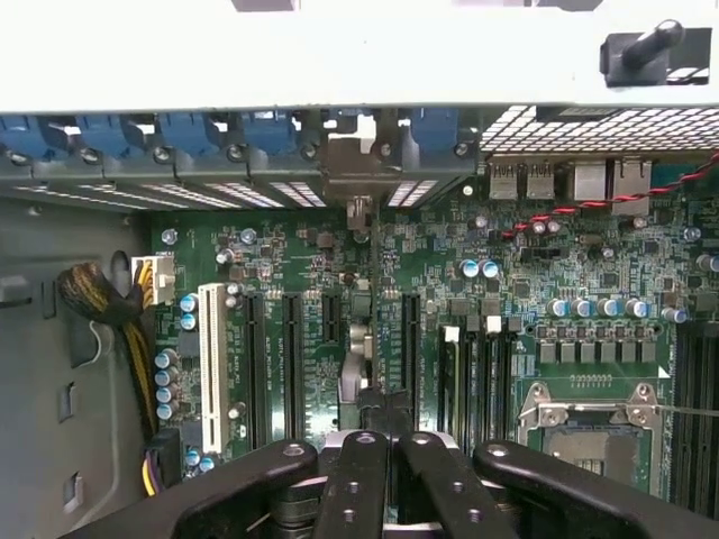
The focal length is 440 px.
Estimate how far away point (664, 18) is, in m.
0.078
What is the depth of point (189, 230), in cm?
23.2
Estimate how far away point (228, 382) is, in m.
0.235
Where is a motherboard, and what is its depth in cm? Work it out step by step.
Position in the image: (537, 337)
Edge pixels: (156, 320), (696, 344)
Span in pixels = √((696 − 156)² + (344 − 320)²) = 541 px
Actual span ≈ 28.4 cm
Distance from the camera = focal length × actual span / span in pixels = 440 × 28.4 / 541 = 23.1 cm
